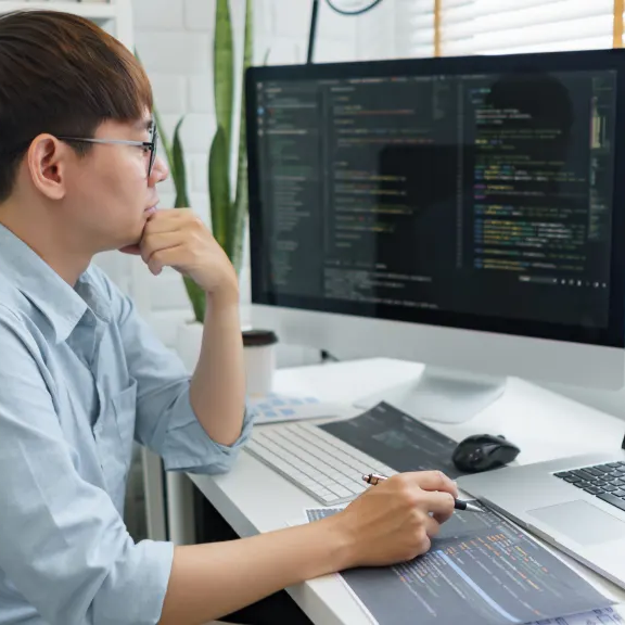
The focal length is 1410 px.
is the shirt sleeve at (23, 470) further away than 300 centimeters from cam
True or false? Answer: false
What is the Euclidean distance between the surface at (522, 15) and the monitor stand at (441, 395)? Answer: 65 centimeters
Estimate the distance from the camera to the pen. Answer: 159 centimeters
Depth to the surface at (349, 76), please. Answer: 197 centimeters
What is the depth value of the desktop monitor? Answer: 192 centimeters
